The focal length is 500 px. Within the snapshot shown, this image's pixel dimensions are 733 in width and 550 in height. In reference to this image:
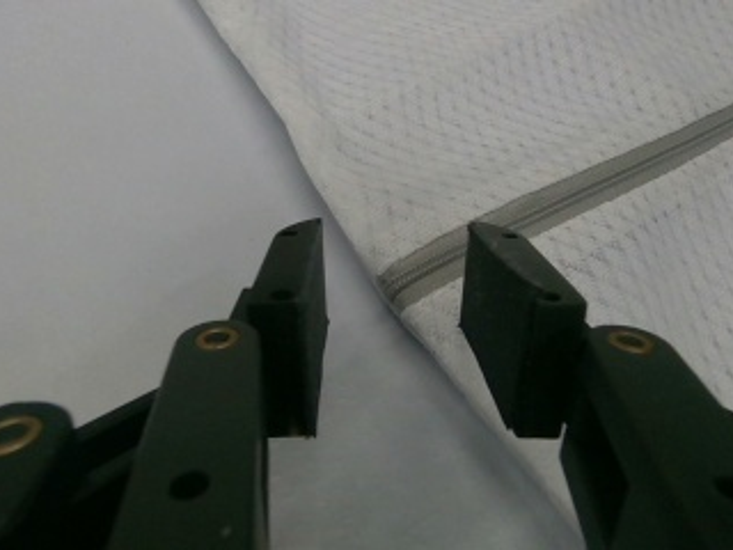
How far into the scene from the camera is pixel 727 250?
13.7 cm

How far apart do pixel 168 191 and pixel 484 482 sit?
121mm

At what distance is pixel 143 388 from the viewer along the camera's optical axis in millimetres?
121

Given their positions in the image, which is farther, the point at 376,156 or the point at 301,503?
the point at 376,156

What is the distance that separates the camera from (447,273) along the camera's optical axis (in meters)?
0.121

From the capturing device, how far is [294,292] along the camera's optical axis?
0.260 feet

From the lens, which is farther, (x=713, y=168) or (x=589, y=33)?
(x=589, y=33)

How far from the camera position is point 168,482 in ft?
0.164

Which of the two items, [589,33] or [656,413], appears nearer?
[656,413]

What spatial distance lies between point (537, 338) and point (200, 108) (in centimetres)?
14.4

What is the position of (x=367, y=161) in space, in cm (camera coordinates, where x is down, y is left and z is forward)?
(-3.5, 0.0, 15.6)

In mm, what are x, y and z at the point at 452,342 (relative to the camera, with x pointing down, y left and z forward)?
(16, -20, 117)

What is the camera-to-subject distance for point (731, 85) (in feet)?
0.578

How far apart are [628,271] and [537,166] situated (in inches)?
1.77

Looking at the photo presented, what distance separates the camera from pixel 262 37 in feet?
0.601

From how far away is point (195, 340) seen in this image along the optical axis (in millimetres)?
73
